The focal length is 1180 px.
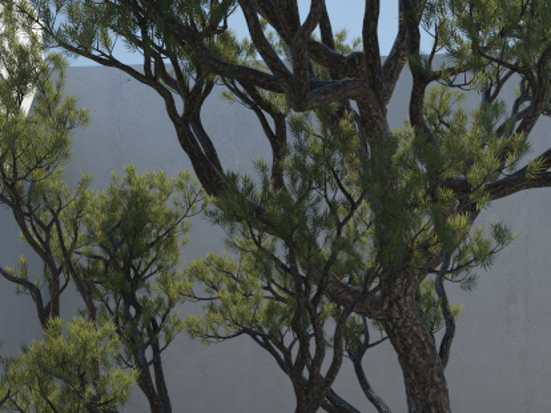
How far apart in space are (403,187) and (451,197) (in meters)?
0.11

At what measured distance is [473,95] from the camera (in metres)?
6.42

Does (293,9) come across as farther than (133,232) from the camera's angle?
No

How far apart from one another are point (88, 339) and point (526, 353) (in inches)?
157

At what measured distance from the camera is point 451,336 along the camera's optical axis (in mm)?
3589

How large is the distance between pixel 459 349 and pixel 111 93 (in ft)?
7.55

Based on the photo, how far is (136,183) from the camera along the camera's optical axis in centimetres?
397

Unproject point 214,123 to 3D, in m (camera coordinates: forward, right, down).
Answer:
(6.43, -0.33, -0.44)

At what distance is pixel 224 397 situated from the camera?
246 inches

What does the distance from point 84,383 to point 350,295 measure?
888mm

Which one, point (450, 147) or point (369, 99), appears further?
point (369, 99)

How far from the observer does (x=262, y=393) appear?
20.5 ft

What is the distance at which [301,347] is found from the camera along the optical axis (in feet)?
9.77

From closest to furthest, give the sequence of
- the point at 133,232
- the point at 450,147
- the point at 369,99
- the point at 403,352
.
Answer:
1. the point at 450,147
2. the point at 369,99
3. the point at 403,352
4. the point at 133,232

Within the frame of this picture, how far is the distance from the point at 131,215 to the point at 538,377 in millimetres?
3131

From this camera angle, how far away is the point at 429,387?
3388mm

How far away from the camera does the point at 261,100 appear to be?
331 centimetres

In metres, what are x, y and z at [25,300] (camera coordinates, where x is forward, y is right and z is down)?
(5.85, -1.25, 0.46)

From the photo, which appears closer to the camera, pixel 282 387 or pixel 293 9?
pixel 293 9

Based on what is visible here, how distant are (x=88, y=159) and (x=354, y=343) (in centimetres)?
286

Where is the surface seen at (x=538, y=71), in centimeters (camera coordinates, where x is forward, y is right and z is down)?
(258, 53, -27)

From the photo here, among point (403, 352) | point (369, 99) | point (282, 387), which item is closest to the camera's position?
point (369, 99)

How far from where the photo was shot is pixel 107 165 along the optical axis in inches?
252
